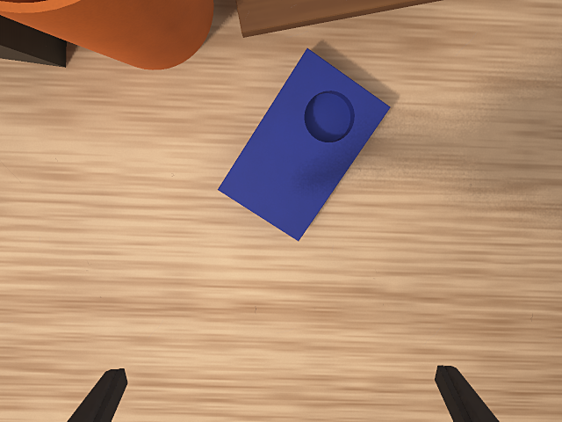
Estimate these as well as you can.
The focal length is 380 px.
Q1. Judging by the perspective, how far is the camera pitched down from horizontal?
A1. about 79 deg

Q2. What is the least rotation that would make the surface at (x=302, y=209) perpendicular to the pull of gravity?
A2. about 0 deg

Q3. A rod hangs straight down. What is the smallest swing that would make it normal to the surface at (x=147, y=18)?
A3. about 88 deg

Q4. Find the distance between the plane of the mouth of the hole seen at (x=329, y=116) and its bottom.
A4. about 0.4 in

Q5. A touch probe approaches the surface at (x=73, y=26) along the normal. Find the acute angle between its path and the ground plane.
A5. about 2 deg

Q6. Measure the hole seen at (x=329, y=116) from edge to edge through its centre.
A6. about 1.0 in

